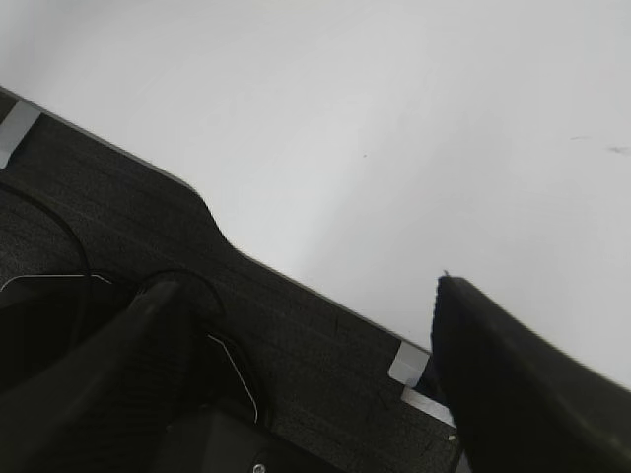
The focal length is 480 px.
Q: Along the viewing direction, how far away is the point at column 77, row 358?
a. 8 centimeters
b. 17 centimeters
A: a
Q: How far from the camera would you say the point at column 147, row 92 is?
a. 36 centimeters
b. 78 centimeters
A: a
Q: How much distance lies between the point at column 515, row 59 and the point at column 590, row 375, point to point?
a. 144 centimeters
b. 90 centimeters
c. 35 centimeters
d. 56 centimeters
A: c
